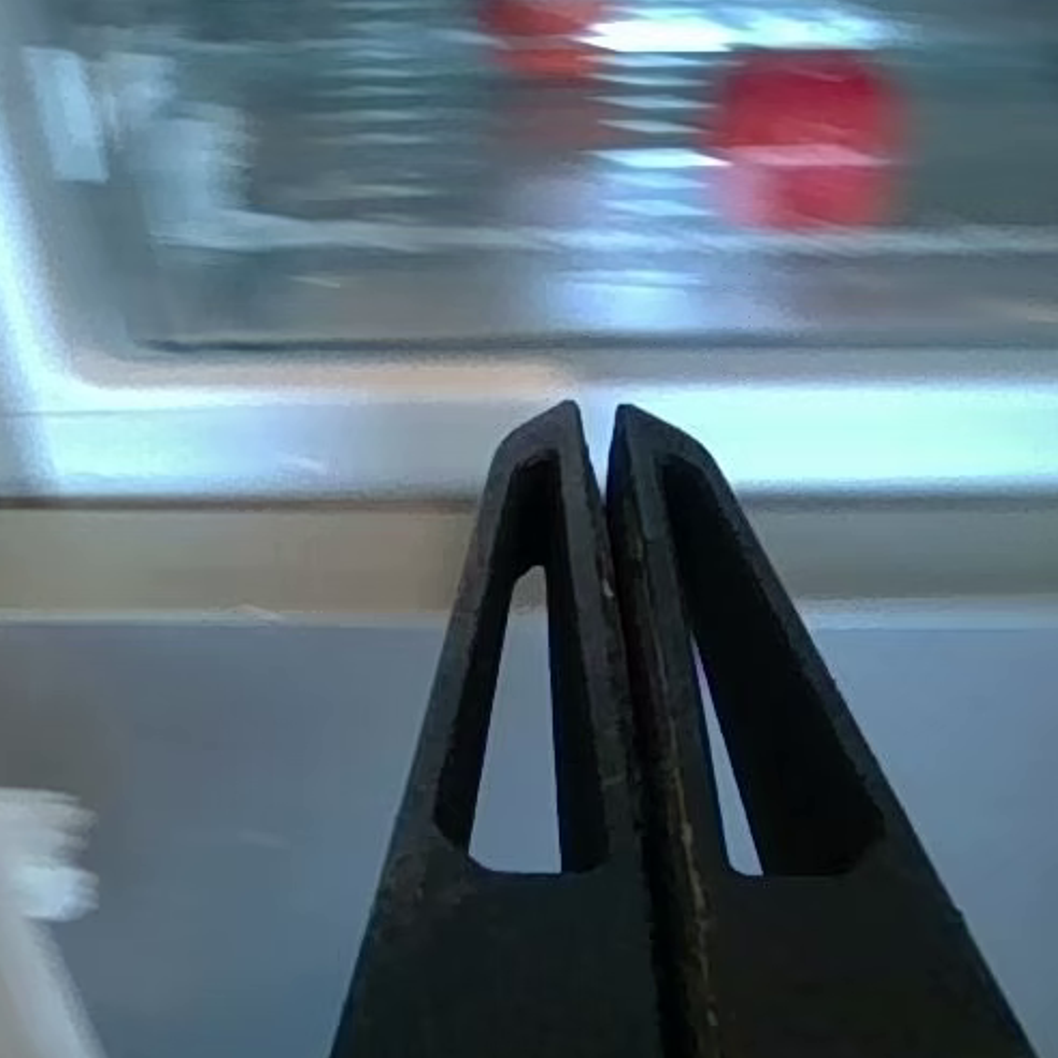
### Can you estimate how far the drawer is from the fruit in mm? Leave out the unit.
157

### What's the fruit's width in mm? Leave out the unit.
75

